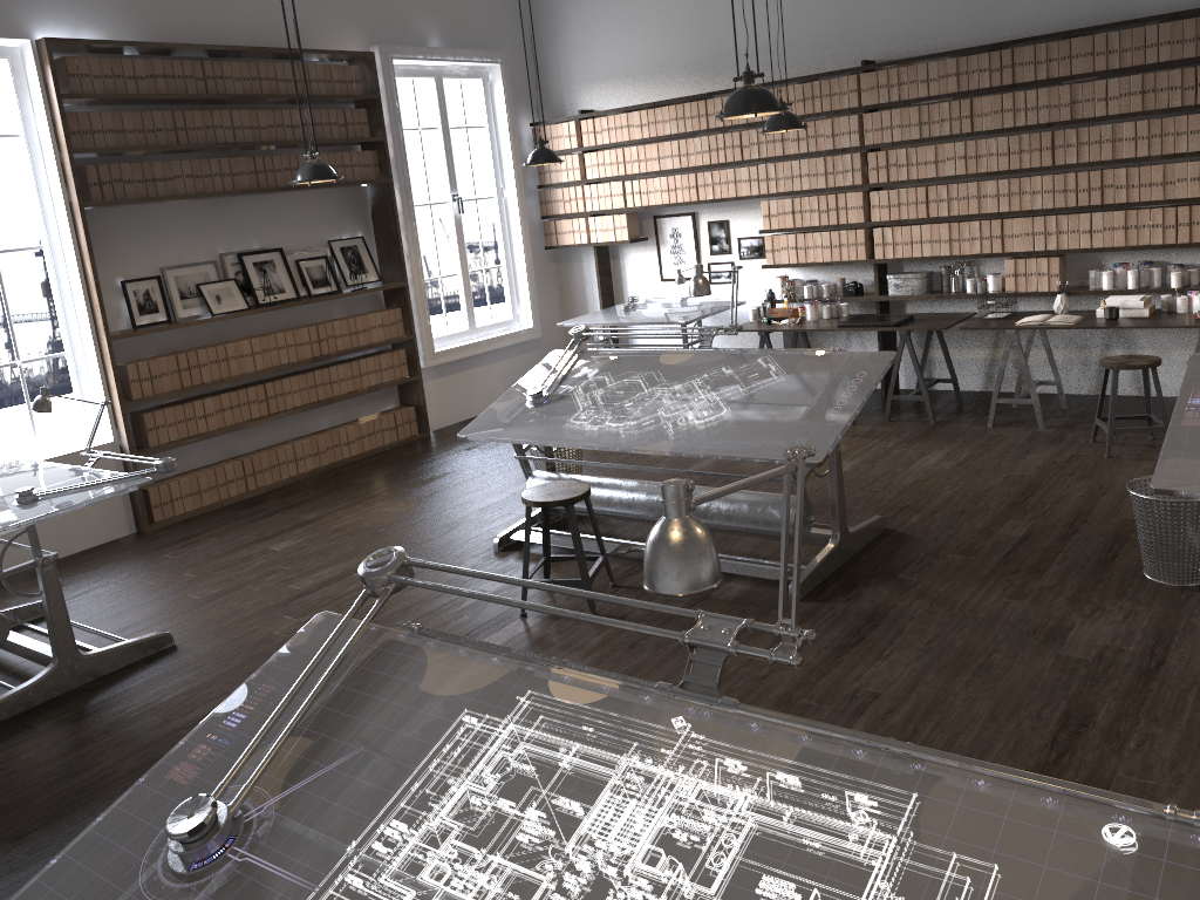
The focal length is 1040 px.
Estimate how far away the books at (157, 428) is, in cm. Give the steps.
Opposite edges: (152, 411), (158, 445)
Real size: about 22.5 cm
Size in pixels = sqrt((158 - 152)^2 + (445 - 411)^2) = 35 px
Distance = focal length * real size / size in pixels = 1040 * 22.5 / 35 = 668.6 cm
